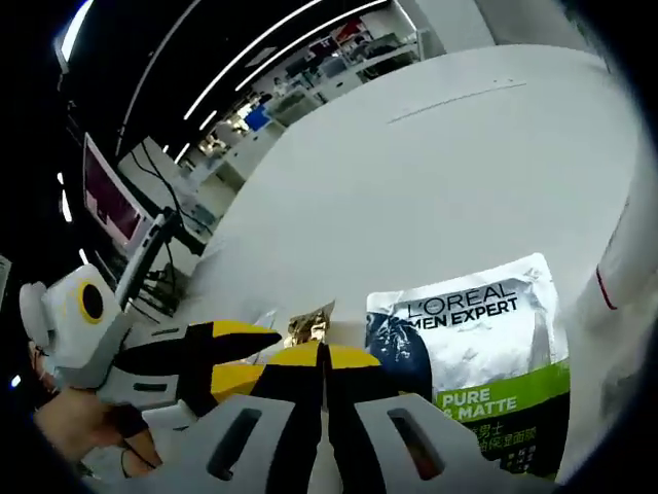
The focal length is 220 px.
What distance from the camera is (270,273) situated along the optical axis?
234 mm

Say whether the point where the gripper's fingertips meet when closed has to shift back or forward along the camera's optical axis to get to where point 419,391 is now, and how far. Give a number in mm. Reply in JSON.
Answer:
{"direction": "back", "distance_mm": 42}

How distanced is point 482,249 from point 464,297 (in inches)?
1.43

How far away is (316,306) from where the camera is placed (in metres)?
0.169

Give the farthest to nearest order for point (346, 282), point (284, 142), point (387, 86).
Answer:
point (284, 142), point (387, 86), point (346, 282)

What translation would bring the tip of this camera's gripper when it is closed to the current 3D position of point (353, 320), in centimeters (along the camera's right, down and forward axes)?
(0.8, -0.6, 1.4)

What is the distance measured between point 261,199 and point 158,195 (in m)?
3.972

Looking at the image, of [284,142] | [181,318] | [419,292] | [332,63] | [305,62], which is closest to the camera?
[419,292]

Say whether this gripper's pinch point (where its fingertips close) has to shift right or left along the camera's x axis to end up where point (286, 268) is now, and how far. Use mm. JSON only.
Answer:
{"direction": "left", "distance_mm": 52}

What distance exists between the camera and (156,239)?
0.296 m

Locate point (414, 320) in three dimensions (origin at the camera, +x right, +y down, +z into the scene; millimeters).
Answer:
(52, 42, 113)

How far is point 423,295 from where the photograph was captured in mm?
121

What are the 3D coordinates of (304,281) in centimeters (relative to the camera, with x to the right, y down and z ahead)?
(-1.8, 3.0, 19.4)

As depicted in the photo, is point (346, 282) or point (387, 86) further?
point (387, 86)

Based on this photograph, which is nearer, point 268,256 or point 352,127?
point 268,256

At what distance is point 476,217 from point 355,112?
44.4cm

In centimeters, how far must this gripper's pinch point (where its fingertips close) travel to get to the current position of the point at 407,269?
6.2

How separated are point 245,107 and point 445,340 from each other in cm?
596.0

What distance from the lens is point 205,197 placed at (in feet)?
9.879

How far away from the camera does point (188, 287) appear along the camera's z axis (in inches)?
15.15

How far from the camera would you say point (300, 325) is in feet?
0.494

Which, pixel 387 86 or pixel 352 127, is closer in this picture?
pixel 352 127

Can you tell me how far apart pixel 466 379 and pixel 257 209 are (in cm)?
39.4

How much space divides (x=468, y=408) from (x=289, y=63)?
5.777m

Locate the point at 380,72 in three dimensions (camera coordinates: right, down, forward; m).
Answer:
(0.748, -2.357, 2.151)

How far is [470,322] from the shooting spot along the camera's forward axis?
0.302 ft

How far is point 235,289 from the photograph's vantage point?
10.19 inches
